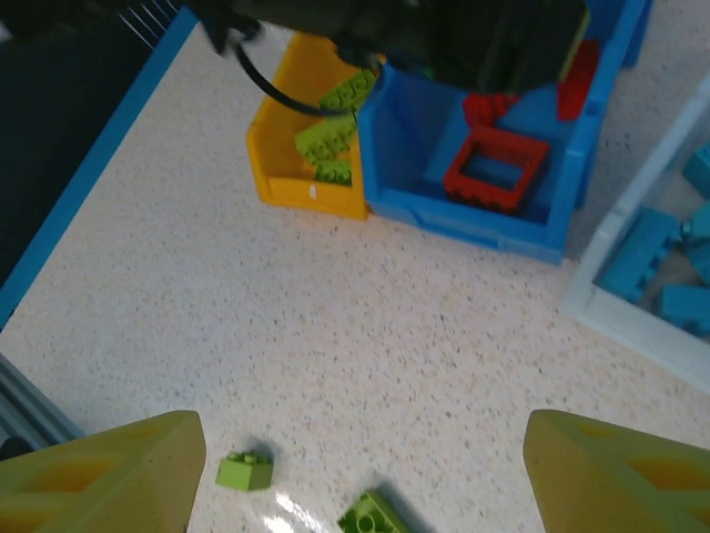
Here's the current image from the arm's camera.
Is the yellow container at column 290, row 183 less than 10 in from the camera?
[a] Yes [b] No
b
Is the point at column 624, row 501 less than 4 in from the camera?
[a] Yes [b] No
a
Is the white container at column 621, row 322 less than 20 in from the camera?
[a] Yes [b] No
a
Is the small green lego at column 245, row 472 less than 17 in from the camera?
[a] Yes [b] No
a
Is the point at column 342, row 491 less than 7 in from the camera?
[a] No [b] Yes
a
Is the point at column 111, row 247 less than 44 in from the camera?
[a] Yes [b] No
a
